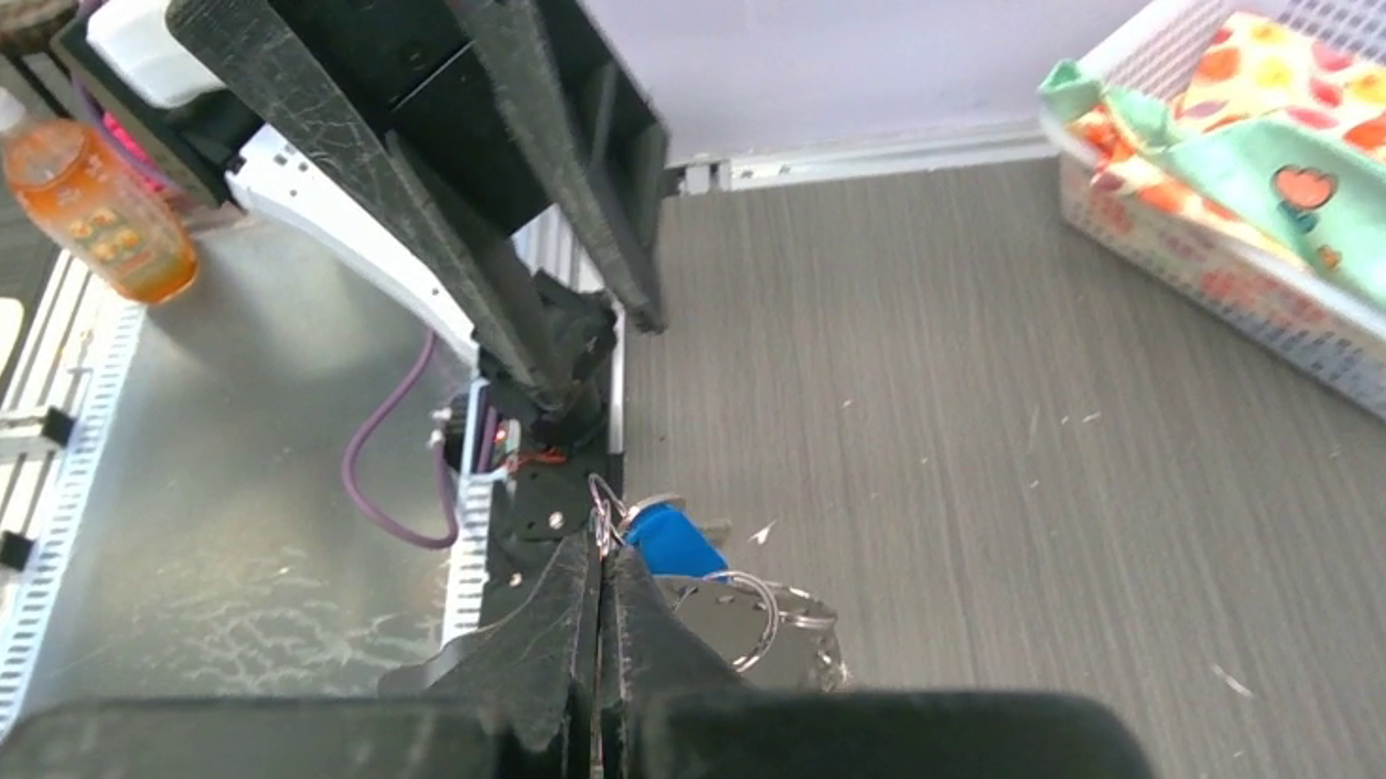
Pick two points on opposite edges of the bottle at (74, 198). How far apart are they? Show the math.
Physical span ≈ 8.3 cm
Edge pixels: (43, 229), (116, 158)
Apparent span = √((116 − 43)² + (229 − 158)²) = 102 px
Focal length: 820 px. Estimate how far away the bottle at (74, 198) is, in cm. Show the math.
Depth = focal length × physical span ÷ apparent span = 820 × 8.3 ÷ 102 = 66.7 cm
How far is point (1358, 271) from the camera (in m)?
0.455
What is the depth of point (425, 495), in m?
0.633
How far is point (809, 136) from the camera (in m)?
0.754
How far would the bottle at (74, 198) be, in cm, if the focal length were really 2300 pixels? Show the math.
Depth = focal length × physical span ÷ apparent span = 2300 × 8.3 ÷ 102 = 187.2 cm
